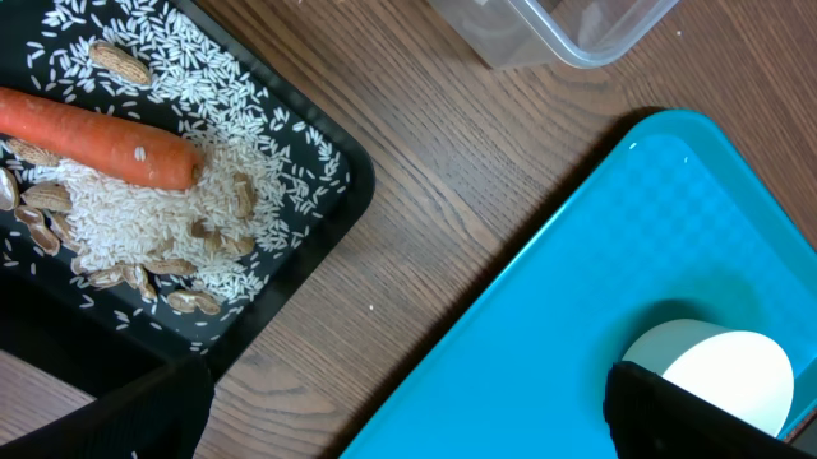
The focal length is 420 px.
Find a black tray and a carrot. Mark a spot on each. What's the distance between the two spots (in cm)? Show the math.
Black tray: pixel (55, 335), depth: about 22.0 cm
Carrot: pixel (104, 140), depth: about 19.6 cm
Difference across the image: about 10.9 cm
Depth difference = 22.0 - 19.6 = 2.4 cm
Distance = sqrt(difference across the image^2 + depth difference^2) = sqrt(10.9^2 + 2.4^2) = 11.2 cm
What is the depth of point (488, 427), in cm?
30.7
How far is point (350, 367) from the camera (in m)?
0.278
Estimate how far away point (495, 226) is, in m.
0.274
